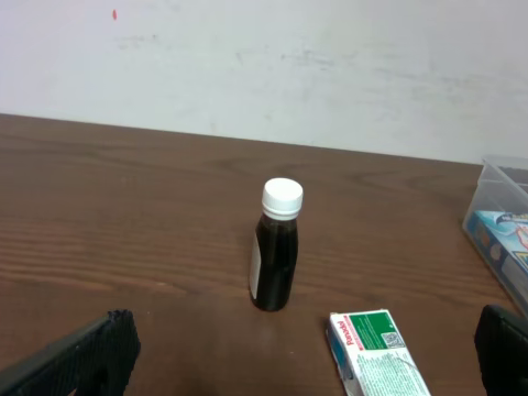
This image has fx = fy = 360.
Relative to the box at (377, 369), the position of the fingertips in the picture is higher.
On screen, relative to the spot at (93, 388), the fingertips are higher.
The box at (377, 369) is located 18 cm from the end effector's fingertips.
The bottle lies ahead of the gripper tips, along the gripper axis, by 16 cm.
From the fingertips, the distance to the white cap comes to 17 cm.
